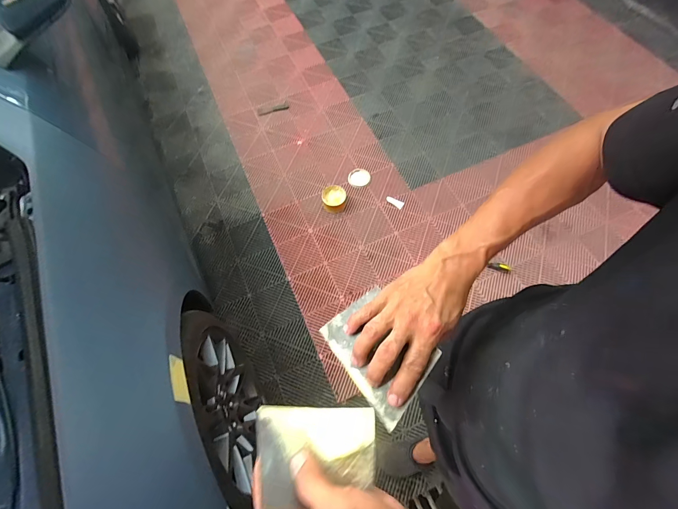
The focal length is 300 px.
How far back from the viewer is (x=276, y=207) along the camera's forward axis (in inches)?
67.92

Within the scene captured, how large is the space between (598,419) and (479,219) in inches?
8.59

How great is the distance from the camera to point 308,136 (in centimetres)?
195.5

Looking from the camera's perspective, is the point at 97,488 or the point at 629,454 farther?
the point at 97,488

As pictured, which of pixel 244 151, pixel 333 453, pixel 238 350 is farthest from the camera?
pixel 244 151

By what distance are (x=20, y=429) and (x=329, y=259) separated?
118.4 cm

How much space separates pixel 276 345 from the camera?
4.539 ft

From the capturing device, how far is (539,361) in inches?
10.97

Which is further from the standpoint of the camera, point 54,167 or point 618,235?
point 618,235

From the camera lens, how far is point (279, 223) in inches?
65.50

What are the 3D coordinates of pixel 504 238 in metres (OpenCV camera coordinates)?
(0.192, -0.019, 0.353)

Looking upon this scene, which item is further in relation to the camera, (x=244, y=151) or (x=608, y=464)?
(x=244, y=151)

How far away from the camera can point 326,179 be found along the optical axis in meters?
1.773

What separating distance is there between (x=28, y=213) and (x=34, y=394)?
39.2 centimetres

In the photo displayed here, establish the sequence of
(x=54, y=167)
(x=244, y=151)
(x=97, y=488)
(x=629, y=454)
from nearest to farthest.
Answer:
(x=629, y=454) < (x=97, y=488) < (x=54, y=167) < (x=244, y=151)

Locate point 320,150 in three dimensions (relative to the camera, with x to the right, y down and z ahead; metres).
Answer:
(-0.112, -0.642, 1.874)

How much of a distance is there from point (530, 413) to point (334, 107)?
6.926ft

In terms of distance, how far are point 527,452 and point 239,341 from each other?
1283 mm

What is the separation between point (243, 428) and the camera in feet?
3.313

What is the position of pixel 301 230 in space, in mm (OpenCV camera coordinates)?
(-198, -128, 1623)

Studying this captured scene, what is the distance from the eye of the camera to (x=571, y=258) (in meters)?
1.583

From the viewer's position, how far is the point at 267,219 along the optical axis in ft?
5.523

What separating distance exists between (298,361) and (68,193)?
99.5 centimetres
